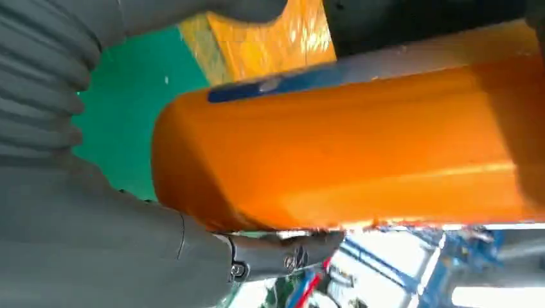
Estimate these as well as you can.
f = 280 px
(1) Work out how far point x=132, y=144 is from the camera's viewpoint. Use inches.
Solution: approx. 11.4 inches
